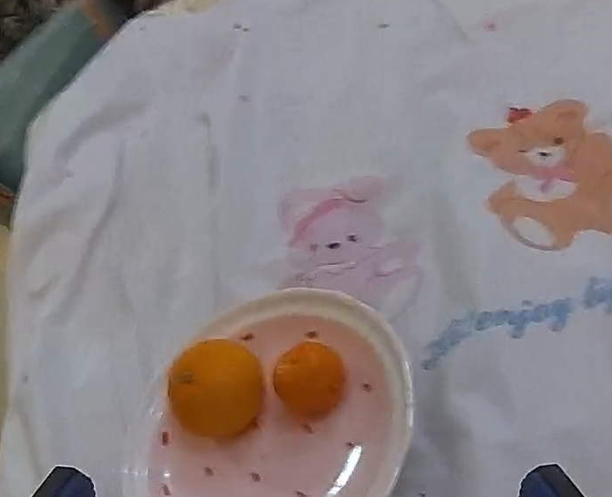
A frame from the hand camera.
Q: How far is the pink plate at (382, 457) to the small orange at (309, 378) (millimeters)? A rough figure will do. Tell me briefly.
A: About 63 millimeters, straight-line.
Q: Find the distance between the pink plate at (382, 457) and the camera. Report lengths in millimeters. A rough figure will do. Tell me briefly.
A: It's 265 millimeters away.
Q: Depth ordering question: the point at (1, 150) in front of the small orange at (309, 378) relative to the camera?
A: No.
Q: Estimate depth: the point at (10, 178). Report lengths in millimeters. A rough figure will do. Tell me briefly.
A: 555 millimeters or so.
Q: Is the point at (140, 290) located more distant from the camera compared to the point at (74, 144)?
A: No.
Q: When you look at this photo, can you tell me which of the two, the point at (72, 30) or the point at (16, 56), is positioned farther away from the camera that took it? Tell me briefly.
A: Farther: the point at (72, 30)
